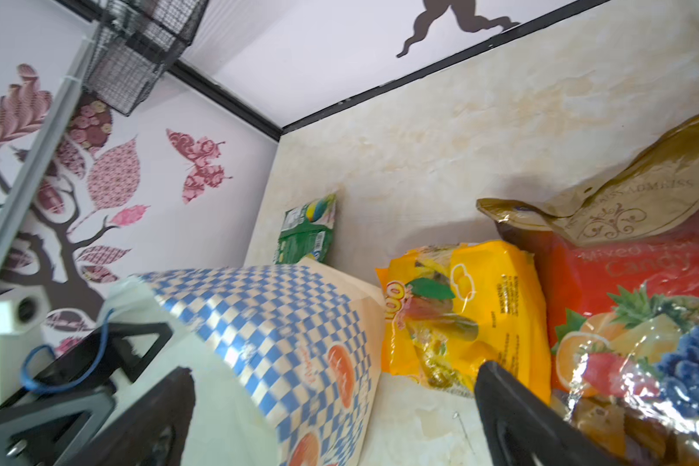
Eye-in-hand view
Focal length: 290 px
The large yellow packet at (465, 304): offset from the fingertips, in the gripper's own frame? 13.0 centimeters to the right, 11.4 centimeters down and 15.1 centimeters forward
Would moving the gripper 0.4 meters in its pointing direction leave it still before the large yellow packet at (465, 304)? nope
